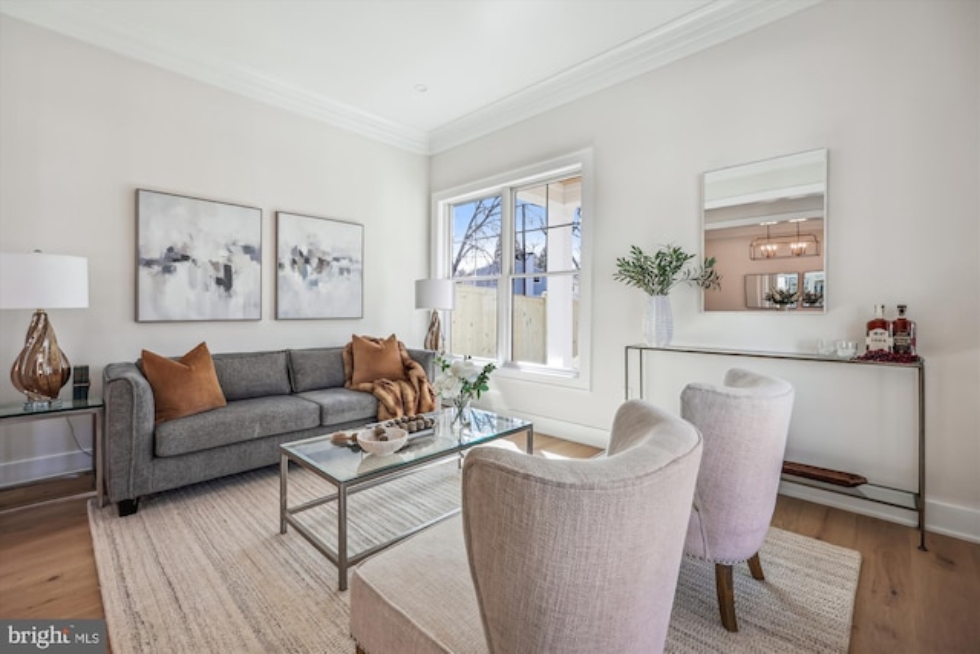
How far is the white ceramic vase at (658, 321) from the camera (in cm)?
299.0
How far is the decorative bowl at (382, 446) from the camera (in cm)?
212.0
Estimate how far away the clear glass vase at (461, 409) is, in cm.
262.5
